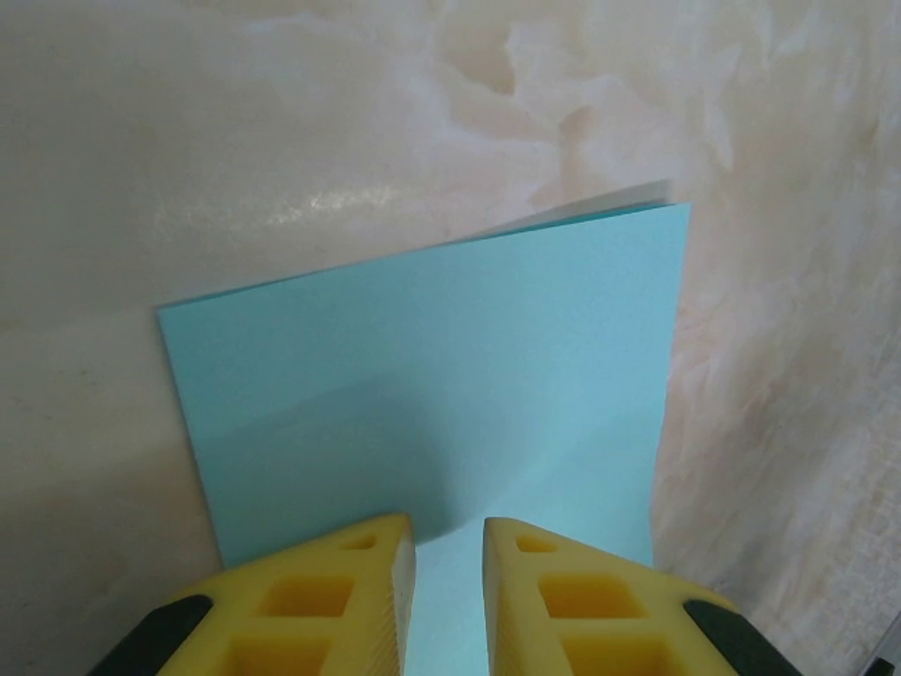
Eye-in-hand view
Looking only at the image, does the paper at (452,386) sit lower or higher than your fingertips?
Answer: Higher.
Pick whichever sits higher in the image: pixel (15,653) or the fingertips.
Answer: The fingertips.
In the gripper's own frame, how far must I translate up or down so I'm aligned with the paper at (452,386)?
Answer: Up: 2.5cm.
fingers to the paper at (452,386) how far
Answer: ~2.7cm.
